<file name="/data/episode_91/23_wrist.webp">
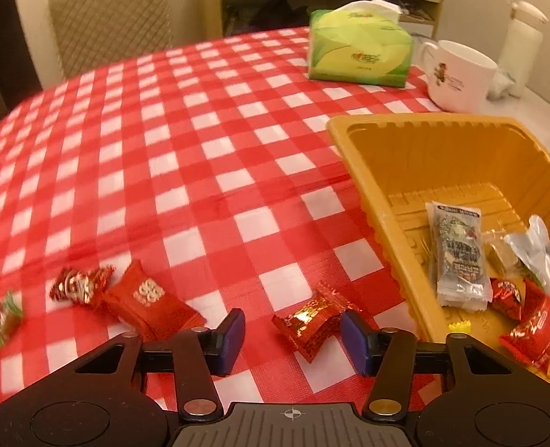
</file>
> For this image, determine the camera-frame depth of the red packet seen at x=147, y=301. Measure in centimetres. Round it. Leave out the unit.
17
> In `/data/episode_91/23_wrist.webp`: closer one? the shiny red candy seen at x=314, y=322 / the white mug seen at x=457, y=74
shiny red candy
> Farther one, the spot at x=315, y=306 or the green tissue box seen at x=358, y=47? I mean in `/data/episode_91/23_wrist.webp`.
green tissue box seen at x=358, y=47
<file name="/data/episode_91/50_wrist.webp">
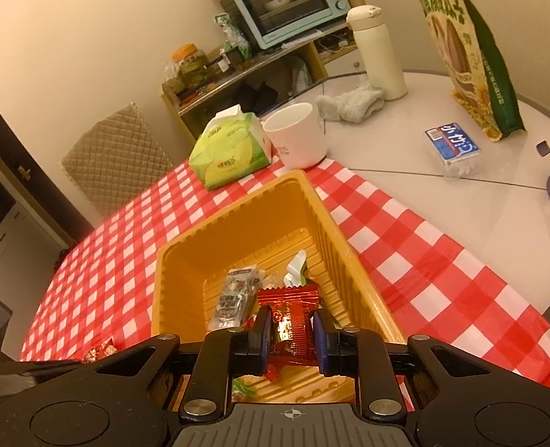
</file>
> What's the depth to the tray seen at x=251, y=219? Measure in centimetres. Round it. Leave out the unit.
39
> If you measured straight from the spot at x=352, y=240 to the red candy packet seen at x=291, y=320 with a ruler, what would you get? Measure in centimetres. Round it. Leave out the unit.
23
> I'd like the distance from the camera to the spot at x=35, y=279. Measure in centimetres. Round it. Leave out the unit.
225
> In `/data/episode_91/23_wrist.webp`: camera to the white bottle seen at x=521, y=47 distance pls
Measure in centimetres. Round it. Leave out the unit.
36
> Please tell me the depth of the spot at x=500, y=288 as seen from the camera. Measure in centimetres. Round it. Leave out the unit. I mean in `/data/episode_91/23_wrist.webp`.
17
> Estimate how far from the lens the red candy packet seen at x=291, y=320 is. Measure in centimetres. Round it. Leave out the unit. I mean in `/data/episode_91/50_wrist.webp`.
13
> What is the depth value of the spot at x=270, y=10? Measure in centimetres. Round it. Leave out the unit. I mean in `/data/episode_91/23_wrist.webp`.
109
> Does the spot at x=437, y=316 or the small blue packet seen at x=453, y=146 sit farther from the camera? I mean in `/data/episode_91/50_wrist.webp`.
small blue packet seen at x=453, y=146
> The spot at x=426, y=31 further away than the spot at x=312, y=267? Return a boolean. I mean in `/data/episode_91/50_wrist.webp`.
true
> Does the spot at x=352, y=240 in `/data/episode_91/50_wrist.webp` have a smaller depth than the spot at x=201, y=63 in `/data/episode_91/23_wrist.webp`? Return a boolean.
true
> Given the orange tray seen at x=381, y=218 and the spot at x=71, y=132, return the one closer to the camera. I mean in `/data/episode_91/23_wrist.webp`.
orange tray seen at x=381, y=218
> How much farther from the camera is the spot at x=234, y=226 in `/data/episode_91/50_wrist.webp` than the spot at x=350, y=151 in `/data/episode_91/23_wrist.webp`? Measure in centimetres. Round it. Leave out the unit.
21
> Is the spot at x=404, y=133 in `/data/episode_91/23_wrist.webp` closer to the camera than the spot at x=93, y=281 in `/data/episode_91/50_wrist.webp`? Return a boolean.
true
